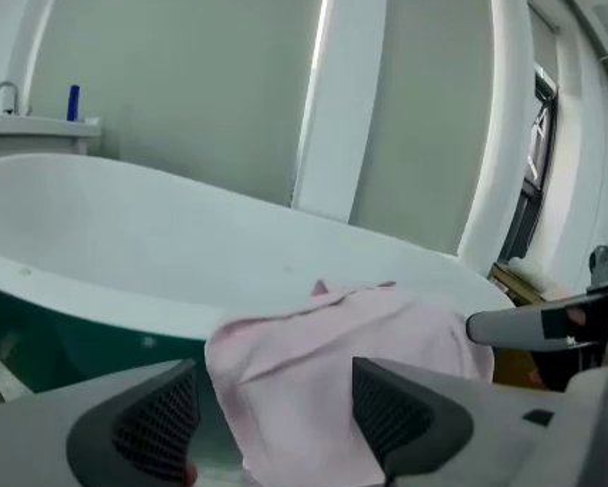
### I wonder if the point at (240, 288) is further away from the camera than the point at (398, 91).
[a] Yes
[b] No
b

### Is the camera more than 300 millimetres away from the point at (196, 179)?
[a] No
[b] Yes
b

### Compute the depth difference, the point at (215, 185) minus the point at (179, 217).
[a] 671 millimetres
[b] 1181 millimetres
[c] 217 millimetres
[d] 381 millimetres
c

### Checking: how far is the point at (149, 205) from the point at (196, 179)?
[a] 168 millimetres
[b] 482 millimetres
[c] 285 millimetres
c

### Could you estimate how far the point at (149, 205) is from the camera?
[a] 589 millimetres
[b] 1961 millimetres
[c] 3576 millimetres
[d] 1075 millimetres
a

### Say how far the point at (215, 185) is from the point at (240, 288).
[a] 458 millimetres
[b] 256 millimetres
a

